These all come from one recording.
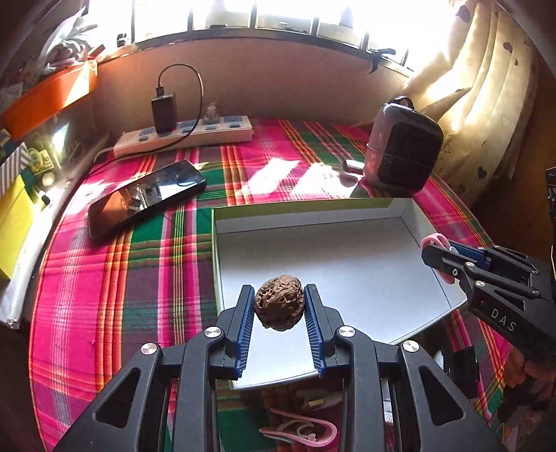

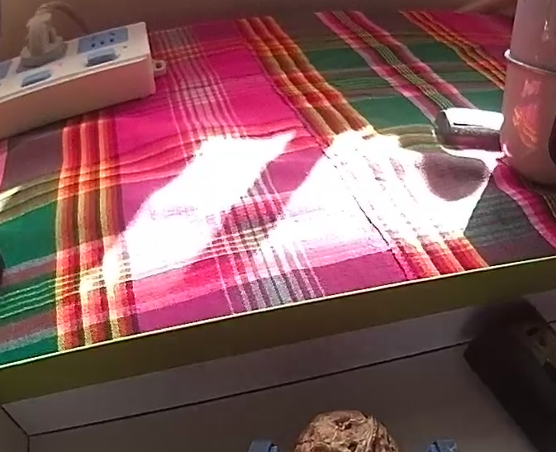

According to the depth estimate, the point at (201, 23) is 0.386 metres from the camera.
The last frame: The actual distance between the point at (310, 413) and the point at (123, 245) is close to 0.101 metres.
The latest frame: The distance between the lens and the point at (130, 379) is 0.127 metres.
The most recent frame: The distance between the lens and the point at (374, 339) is 0.140 metres.
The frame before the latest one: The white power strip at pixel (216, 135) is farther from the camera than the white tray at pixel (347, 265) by 0.118 metres.
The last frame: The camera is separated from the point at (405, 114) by 0.271 metres.
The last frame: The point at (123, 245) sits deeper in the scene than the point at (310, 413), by 0.057 metres.
